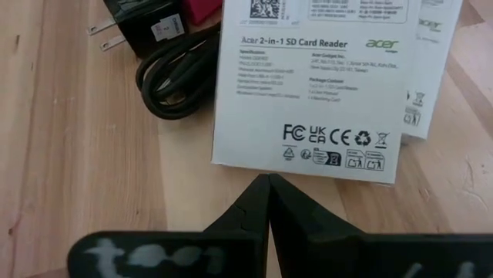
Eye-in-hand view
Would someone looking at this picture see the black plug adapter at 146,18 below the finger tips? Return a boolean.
False
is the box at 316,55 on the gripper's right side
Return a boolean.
True
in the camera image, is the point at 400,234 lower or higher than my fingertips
Lower
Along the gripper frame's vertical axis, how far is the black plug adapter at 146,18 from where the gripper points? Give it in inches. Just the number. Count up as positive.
2.9
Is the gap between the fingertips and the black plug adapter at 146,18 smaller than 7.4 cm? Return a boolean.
False
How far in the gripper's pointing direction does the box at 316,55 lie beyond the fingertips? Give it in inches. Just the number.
0.5
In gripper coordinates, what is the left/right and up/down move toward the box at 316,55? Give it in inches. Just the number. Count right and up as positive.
0.7, 2.1
